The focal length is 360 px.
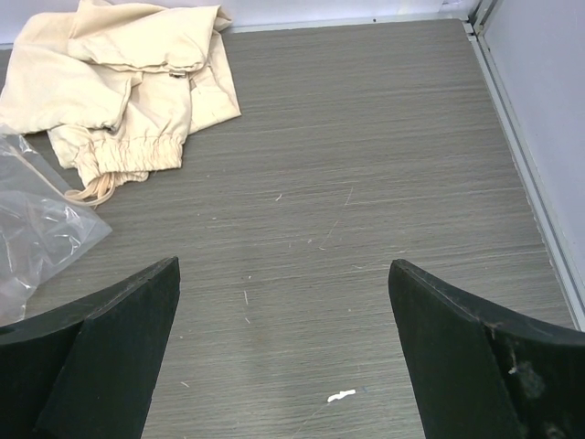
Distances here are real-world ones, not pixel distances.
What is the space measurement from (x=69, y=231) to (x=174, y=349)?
18.4 centimetres

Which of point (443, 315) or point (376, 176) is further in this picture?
point (376, 176)

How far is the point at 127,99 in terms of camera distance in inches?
18.74

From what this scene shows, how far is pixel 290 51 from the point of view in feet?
1.88

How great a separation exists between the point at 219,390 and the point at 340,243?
220mm

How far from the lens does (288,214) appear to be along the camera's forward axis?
468 millimetres

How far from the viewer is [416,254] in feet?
1.47

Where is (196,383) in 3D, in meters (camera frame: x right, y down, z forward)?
(-0.100, 0.176, 0.392)

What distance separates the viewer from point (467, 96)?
0.54m

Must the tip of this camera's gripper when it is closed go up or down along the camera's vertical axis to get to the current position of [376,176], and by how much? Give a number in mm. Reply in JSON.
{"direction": "up", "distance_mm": 83}

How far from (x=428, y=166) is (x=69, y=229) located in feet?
1.52

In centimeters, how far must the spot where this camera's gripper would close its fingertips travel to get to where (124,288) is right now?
6.3

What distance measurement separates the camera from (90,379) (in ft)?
0.27

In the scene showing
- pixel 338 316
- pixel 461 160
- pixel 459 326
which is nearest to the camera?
pixel 459 326

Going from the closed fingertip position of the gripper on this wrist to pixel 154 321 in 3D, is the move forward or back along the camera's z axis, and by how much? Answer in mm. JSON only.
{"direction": "back", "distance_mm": 27}

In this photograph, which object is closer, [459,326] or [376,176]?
[459,326]

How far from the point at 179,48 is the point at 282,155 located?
223 millimetres

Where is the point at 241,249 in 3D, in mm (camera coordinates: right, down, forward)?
(-57, 32, 450)

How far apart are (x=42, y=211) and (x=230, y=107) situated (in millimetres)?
275

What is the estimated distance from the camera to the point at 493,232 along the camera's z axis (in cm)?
45.8

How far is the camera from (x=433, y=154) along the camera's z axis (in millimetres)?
502

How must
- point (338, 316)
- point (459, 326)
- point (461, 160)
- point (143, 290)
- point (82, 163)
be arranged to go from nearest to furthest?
point (459, 326), point (143, 290), point (338, 316), point (82, 163), point (461, 160)

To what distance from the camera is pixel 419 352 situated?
4.54 inches

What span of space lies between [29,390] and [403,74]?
0.60 metres

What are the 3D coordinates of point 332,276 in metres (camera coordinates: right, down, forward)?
(0.054, 0.064, 0.437)

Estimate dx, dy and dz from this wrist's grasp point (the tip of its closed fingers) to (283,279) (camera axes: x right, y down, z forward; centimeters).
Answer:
(-0.2, 5.0, 28.7)

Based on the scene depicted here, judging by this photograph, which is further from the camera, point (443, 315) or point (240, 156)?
point (240, 156)
